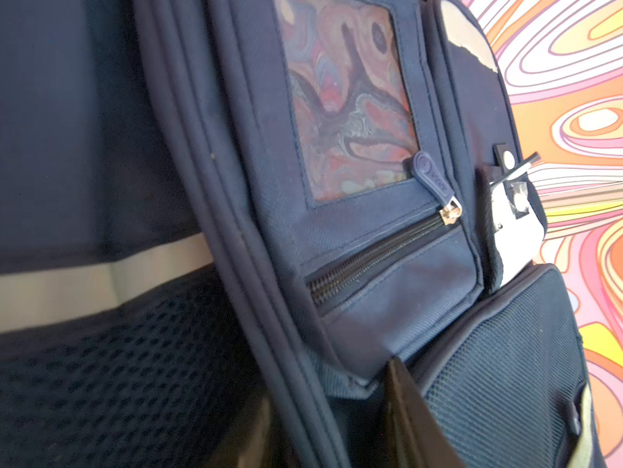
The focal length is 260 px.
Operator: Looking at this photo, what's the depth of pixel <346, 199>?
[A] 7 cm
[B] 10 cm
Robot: [B] 10 cm
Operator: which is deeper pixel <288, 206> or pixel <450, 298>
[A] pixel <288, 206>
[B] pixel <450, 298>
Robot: [B] pixel <450, 298>
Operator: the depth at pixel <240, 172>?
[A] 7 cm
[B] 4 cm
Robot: [A] 7 cm
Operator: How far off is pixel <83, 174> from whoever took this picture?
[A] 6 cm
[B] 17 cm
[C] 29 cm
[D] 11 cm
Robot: [A] 6 cm
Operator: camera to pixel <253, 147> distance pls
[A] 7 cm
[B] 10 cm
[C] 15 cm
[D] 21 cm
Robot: [A] 7 cm
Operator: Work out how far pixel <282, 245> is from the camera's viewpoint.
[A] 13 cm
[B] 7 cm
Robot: [B] 7 cm
